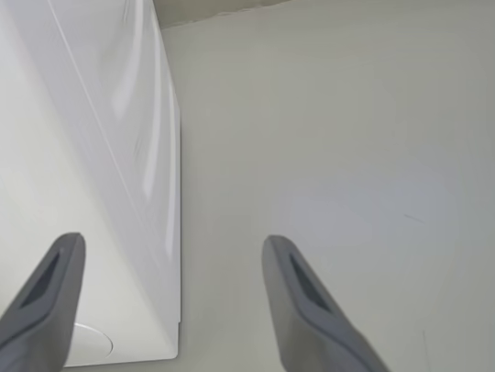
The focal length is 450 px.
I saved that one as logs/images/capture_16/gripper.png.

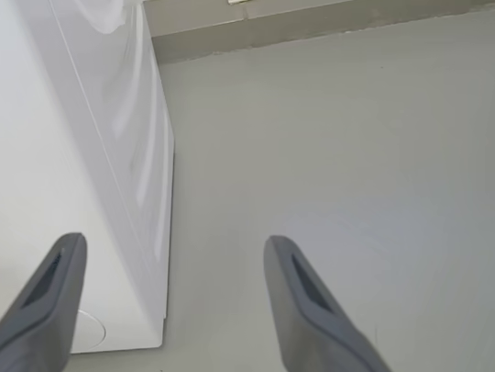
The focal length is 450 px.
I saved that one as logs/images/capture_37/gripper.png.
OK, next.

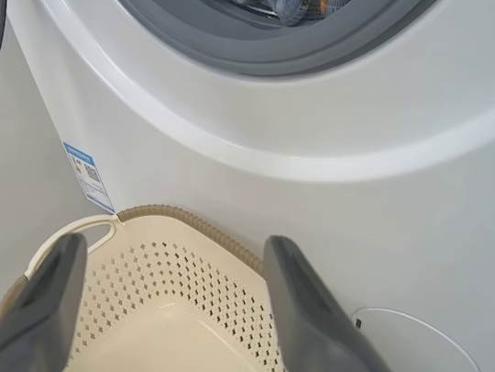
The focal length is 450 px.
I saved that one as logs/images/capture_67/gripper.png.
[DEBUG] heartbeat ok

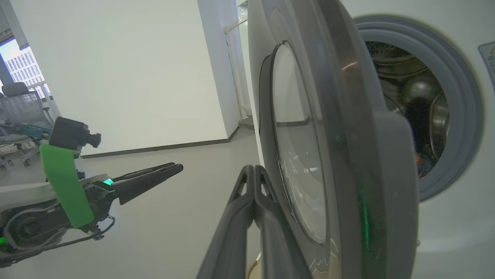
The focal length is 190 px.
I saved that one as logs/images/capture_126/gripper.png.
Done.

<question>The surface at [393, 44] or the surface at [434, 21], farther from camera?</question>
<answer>surface at [393, 44]</answer>
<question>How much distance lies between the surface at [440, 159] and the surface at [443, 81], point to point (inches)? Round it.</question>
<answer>4</answer>
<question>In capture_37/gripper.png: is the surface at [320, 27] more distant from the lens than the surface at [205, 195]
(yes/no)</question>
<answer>yes</answer>
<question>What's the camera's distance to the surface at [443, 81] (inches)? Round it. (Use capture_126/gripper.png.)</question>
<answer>9</answer>
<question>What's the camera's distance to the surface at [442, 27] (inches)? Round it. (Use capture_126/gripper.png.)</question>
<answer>8</answer>
